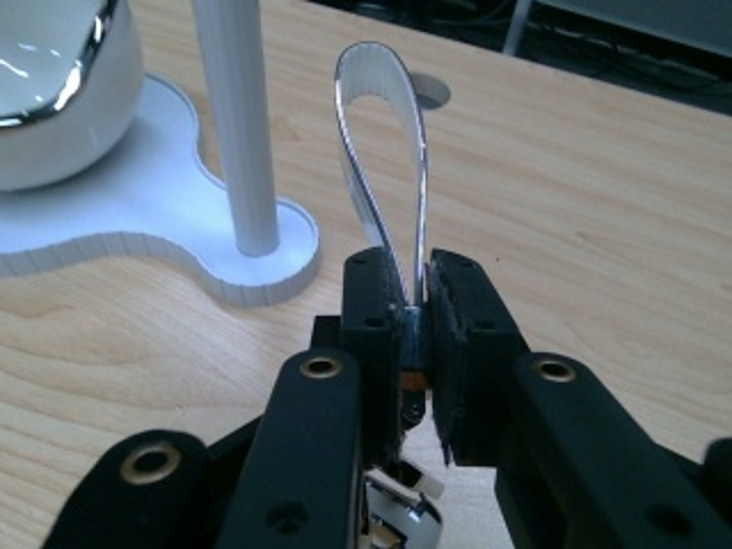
the post at column 232, row 113 depth (from camera):
17.2 cm
point column 204, row 154 z-depth:
29.3 cm
distance from point column 435, row 197 to the post at column 232, row 113:
14.1 cm
camera range to point column 534, row 140:
32.3 cm
point column 456, row 245 observed depth:
26.1 cm
camera distance difference point column 435, row 197 vs point column 44, row 227:
4.8 cm
point column 69, row 115 distance from lens:
20.9 cm
point column 204, row 154 to point column 518, row 44 dist:
152.1 cm
